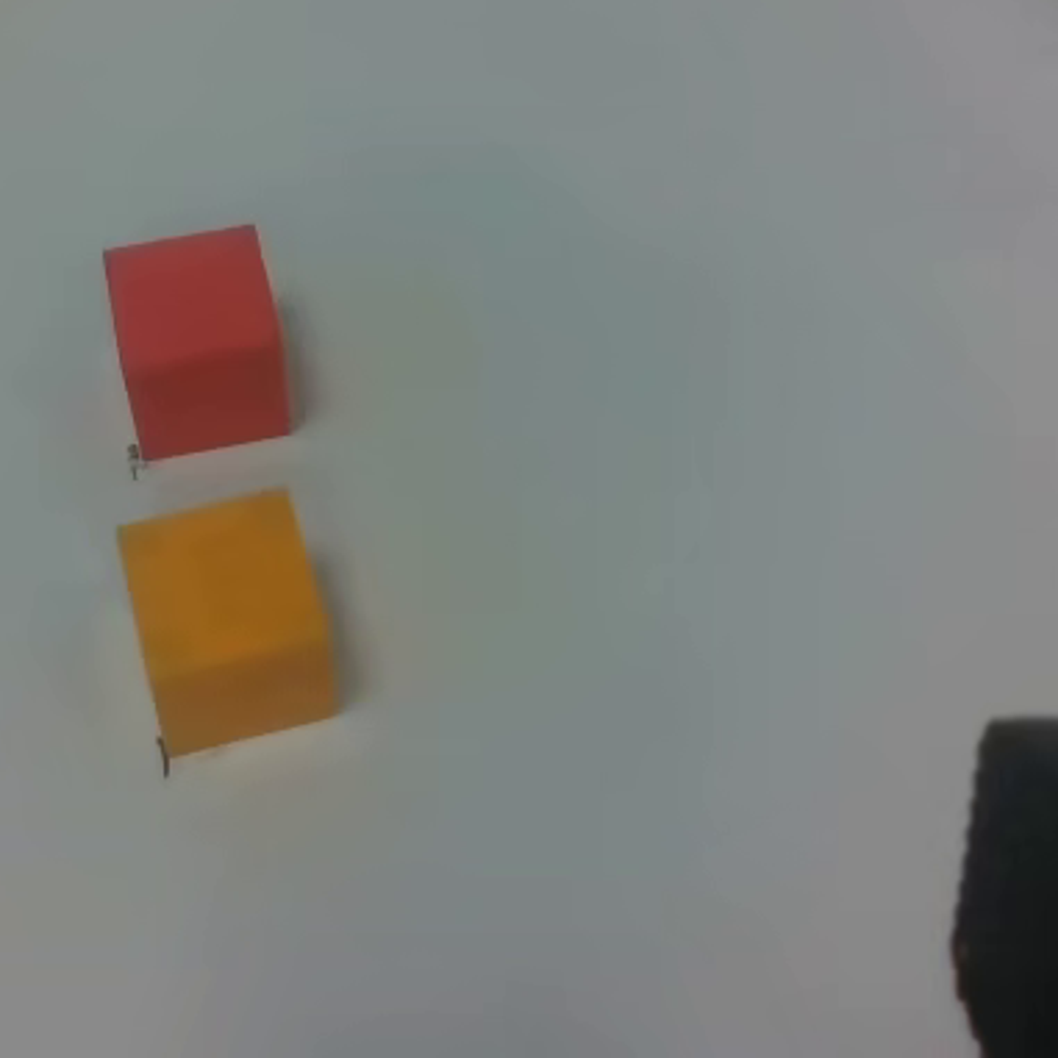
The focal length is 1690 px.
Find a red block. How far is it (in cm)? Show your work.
Position in the image: (198, 323)
Edges: (180, 238), (219, 446)
Apparent size = sqrt((219 - 180)**2 + (446 - 238)**2) = 212 px
Real size ~ 5.6 cm
Distance = focal length * real size / apparent size = 1690 * 5.6 / 212 = 44.6 cm
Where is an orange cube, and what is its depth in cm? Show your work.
Position in the image: (229, 612)
Edges: (204, 509), (259, 733)
Apparent size = sqrt((259 - 204)**2 + (733 - 509)**2) = 231 px
Real size ~ 5.4 cm
Distance = focal length * real size / apparent size = 1690 * 5.4 / 231 = 39.5 cm
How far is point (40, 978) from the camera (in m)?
0.366
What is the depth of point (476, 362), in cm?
47.1
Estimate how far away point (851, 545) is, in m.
0.429
